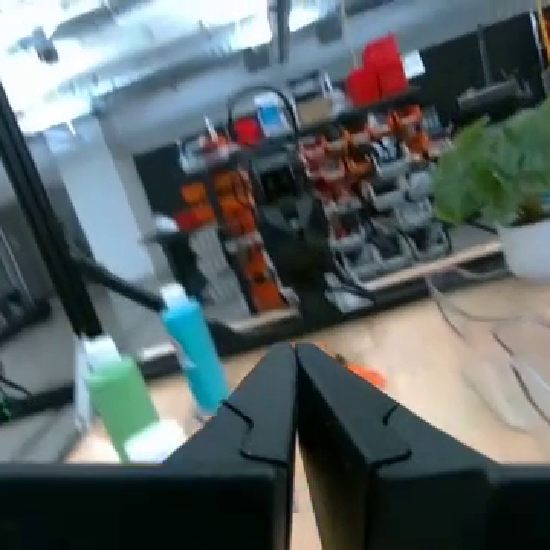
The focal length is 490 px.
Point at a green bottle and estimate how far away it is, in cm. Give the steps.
Pixel: (124, 407)
Opposite edges: (94, 406), (145, 386)
Apparent size = √((145 − 94)² + (406 − 386)²) = 55 px
Physical size ≈ 5.0 cm
Distance = focal length × physical size ÷ apparent size = 490 × 5.0 ÷ 55 = 44.5 cm
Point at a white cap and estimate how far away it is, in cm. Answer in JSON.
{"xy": [174, 297], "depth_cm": 60.9}
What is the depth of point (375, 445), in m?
0.062
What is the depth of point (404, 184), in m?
2.255
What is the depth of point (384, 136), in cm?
222.8
